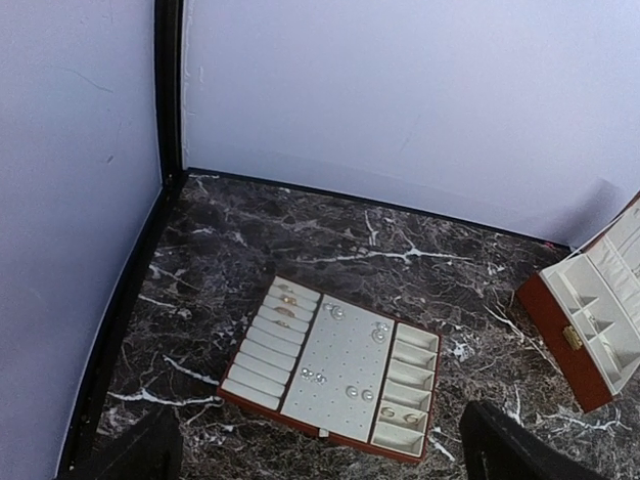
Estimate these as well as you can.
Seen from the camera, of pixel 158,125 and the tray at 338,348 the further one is pixel 158,125.
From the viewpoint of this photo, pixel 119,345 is 0.318 metres away.
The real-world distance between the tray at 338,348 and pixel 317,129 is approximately 0.311 metres.
